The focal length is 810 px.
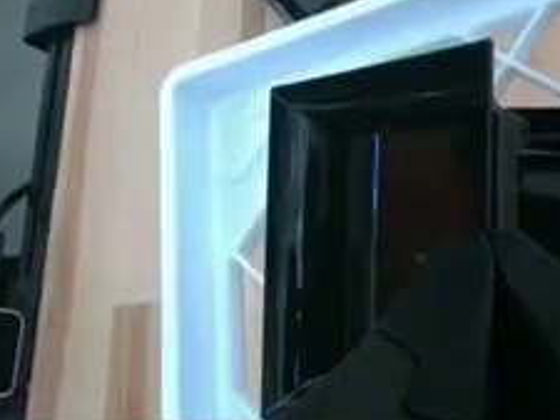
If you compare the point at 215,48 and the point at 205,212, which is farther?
the point at 215,48

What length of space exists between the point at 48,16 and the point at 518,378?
465 millimetres

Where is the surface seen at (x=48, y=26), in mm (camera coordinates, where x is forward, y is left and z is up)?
(498, 135, 110)

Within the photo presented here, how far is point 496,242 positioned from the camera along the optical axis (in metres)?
0.099

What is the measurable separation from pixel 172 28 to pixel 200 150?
0.249m

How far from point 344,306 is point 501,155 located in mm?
36

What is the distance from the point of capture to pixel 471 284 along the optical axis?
85mm

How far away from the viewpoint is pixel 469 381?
2.57 inches

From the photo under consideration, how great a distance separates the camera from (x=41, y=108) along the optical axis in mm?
497

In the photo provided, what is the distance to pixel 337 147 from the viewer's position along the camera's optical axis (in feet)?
0.456

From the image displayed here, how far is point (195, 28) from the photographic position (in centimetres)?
43.8

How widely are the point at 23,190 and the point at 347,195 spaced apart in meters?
0.381

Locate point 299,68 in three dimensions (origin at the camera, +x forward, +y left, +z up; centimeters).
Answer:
(20.9, -0.6, 3.7)

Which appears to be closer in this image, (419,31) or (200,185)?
(419,31)

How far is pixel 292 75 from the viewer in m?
0.211

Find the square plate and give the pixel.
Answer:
[474, 224]

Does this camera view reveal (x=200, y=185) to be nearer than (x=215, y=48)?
Yes

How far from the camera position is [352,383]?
66 millimetres
